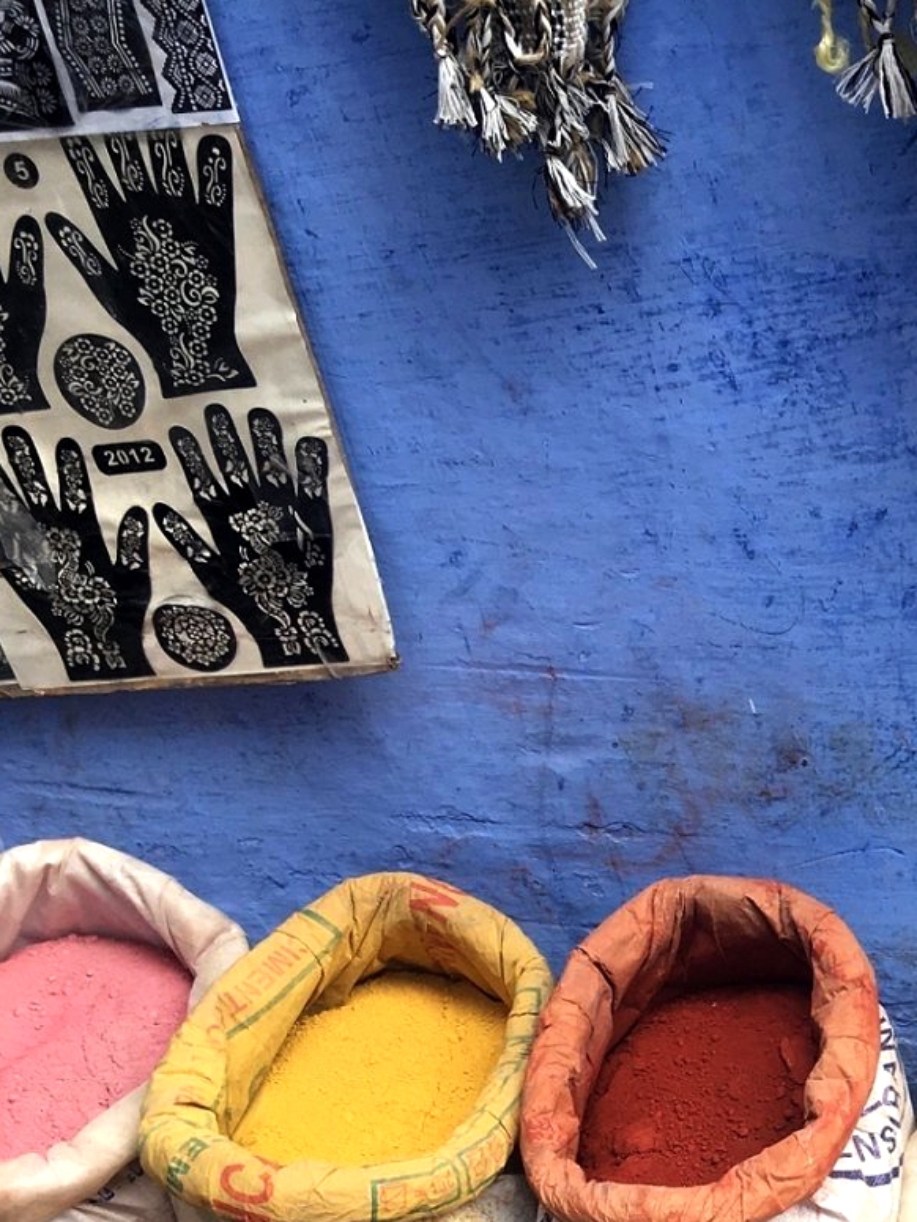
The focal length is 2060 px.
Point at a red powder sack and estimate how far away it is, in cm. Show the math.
Position in the image: (684, 966)
Endpoints: (558, 1218), (832, 912)
Size in the image = √((832 - 558)² + (1218 - 912)²) = 411 px
True size ≈ 32.0 cm
Distance from the camera = focal length × true size / size in the image = 2060 × 32.0 / 411 = 160.4 cm
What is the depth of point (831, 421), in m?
1.531
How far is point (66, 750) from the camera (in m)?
1.842
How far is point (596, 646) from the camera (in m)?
1.665
